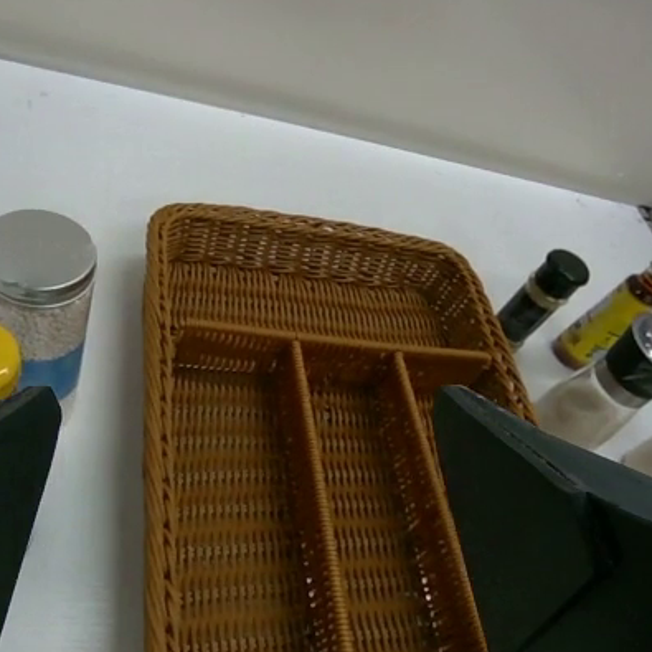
**Question:** In which direction and by how much should the end effector translate sideways to align with the wicker tray near (311, 588)?
1) right 34 millimeters 2) left 34 millimeters
**Answer:** 1

**Question:** sideways move needed to align with the white-lidded jar near (35, 253)?
1) left 111 millimeters 2) right 111 millimeters
**Answer:** 1

**Question:** Checking: how far is the wicker tray near (311, 588) from my camera right now?
1) 216 millimeters 2) 1323 millimeters 3) 723 millimeters 4) 395 millimeters
**Answer:** 4

**Question:** how far do the fingers have to go forward to get to the white-lidded jar near (35, 253)
1) 154 millimeters 2) 231 millimeters
**Answer:** 1

